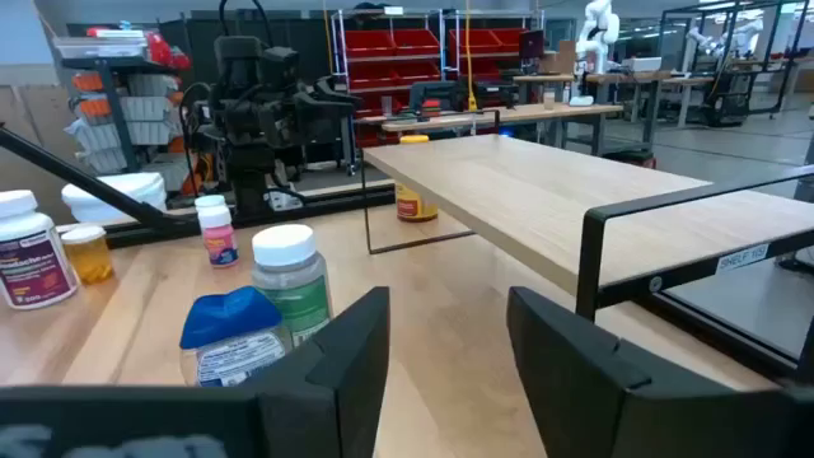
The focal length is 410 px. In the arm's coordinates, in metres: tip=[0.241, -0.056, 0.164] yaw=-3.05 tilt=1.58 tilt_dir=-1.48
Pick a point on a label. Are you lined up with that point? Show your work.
Label: pixel (230, 360)
Where the gripper would land if it went straight down: below the picture
Gap right in the picture ~ -0.136 m
Gap up in the picture ~ 0.129 m
Picture right, in the arm's axes = (cos(yaw), sin(yaw)) = (cos(-3.05), sin(-3.05)) = (-0.996, -0.091)
Picture up, in the arm's axes = (-sin(yaw), cos(yaw)) = (0.091, -0.996)
Move = gap right * picture right + gap up * picture up = -0.136 * (-0.996, -0.091) + 0.129 * (0.091, -0.996) = (0.147, -0.116) m
New position = tip + move = (0.241, -0.056) + (0.147, -0.116) = (0.388, -0.172) m
Length of the move = sqrt(0.147**2 + (-0.116)**2) = 0.187 m
Lined up (within 0.02 m)? 0.187 >= 0.02, so no
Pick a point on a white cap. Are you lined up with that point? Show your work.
White cap: pixel (284, 243)
Where the gripper would land if it went straight down: below the picture
Gap right in the picture ~ -0.113 m
Gap up in the picture ~ 0.204 m
Picture right, in the arm's axes = (cos(yaw), sin(yaw)) = (cos(-3.05), sin(-3.05)) = (-0.996, -0.091)
Picture up, in the arm's axes = (-sin(yaw), cos(yaw)) = (0.091, -0.996)
Move = gap right * picture right + gap up * picture up = -0.113 * (-0.996, -0.091) + 0.204 * (0.091, -0.996) = (0.131, -0.193) m
New position = tip + move = (0.241, -0.056) + (0.131, -0.193) = (0.372, -0.249) m
Length of the move = sqrt(0.131**2 + (-0.193)**2) = 0.233 m
Lined up (within 0.02 m)? 0.233 >= 0.02, so no
